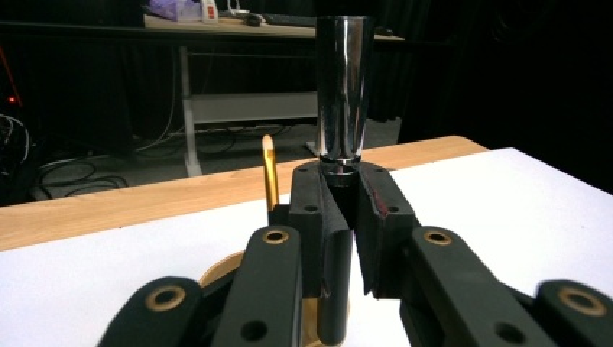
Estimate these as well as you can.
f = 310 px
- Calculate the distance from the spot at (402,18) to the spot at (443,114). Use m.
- 1.10 m.
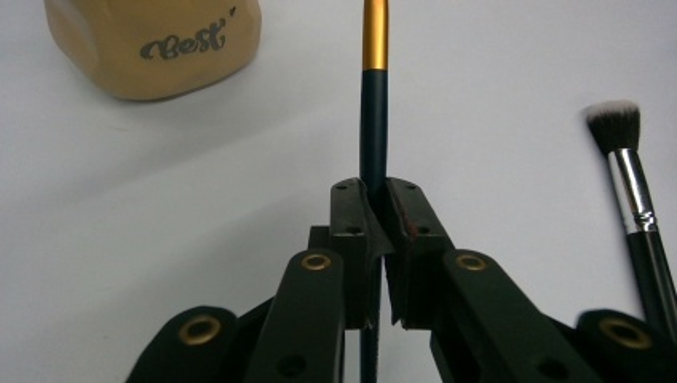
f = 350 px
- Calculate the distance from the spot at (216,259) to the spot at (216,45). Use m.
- 0.09 m.
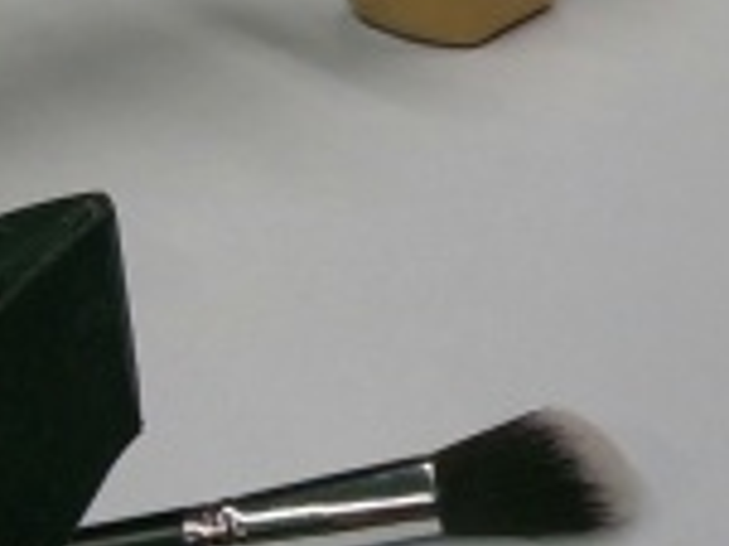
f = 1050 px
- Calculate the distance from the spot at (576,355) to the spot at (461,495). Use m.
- 0.05 m.
